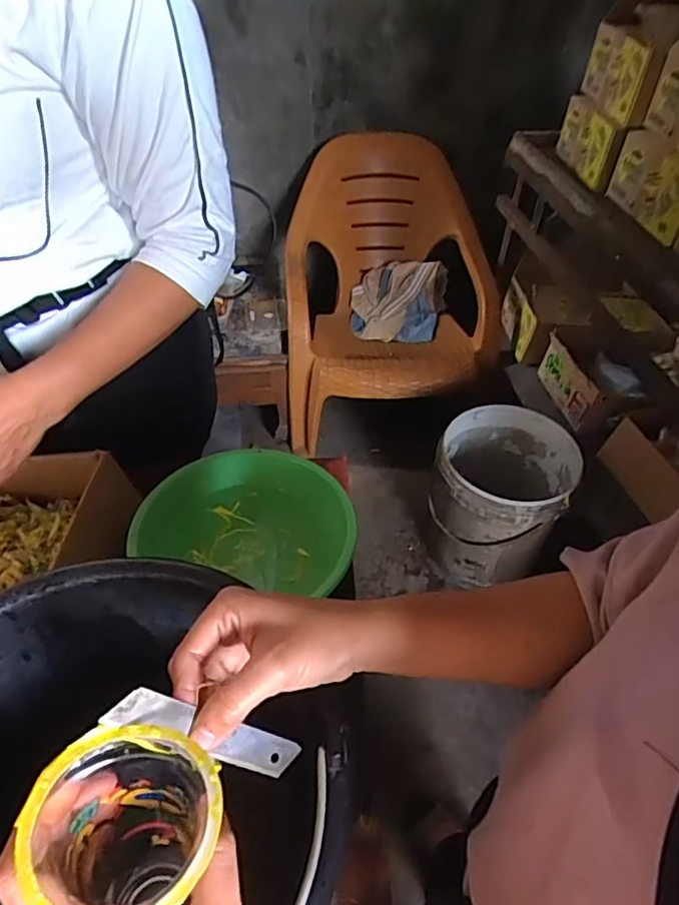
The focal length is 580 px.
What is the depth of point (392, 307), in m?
1.683
